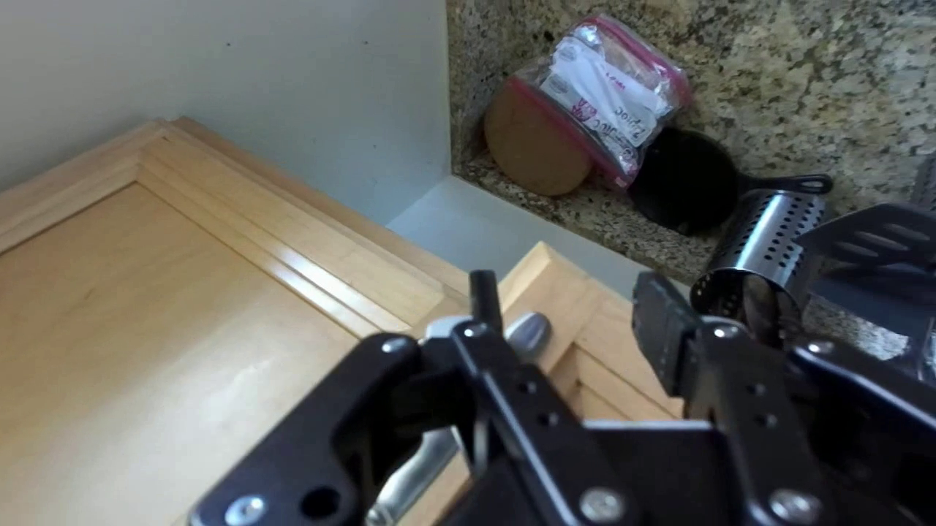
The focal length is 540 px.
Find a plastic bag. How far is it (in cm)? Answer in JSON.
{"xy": [609, 86], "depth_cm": 66.2}
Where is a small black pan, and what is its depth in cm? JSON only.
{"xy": [687, 188], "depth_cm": 73.6}
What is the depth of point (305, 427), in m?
0.093
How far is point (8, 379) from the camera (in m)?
0.283
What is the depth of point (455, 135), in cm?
85.1
